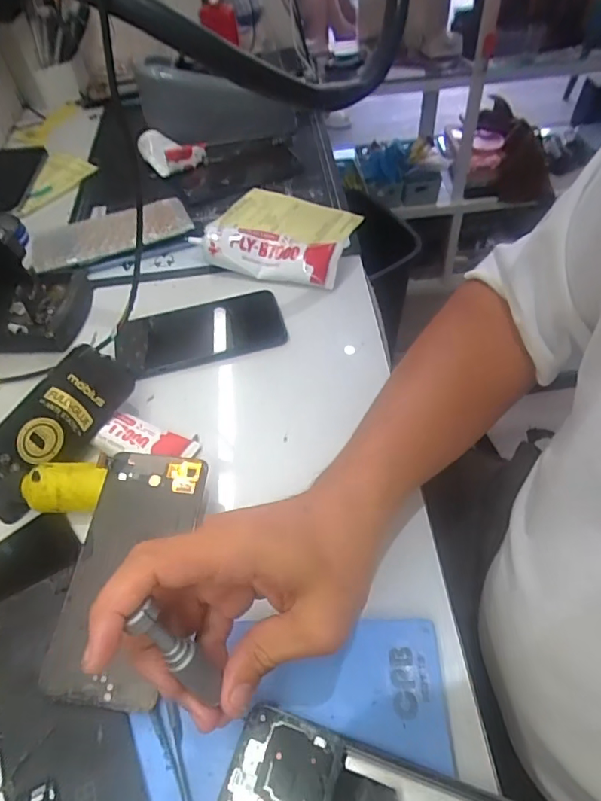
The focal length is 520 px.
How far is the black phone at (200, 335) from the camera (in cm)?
49.6
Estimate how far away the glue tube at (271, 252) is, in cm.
54.6
